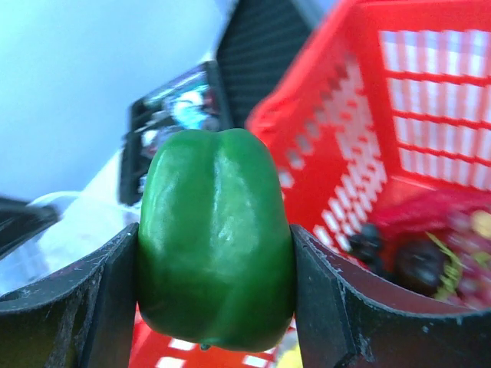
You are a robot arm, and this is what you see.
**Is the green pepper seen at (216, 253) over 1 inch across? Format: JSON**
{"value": true}

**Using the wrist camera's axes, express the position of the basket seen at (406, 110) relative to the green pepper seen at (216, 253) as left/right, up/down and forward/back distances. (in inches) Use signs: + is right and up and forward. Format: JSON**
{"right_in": 7.3, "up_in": 3.9, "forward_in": 8.5}

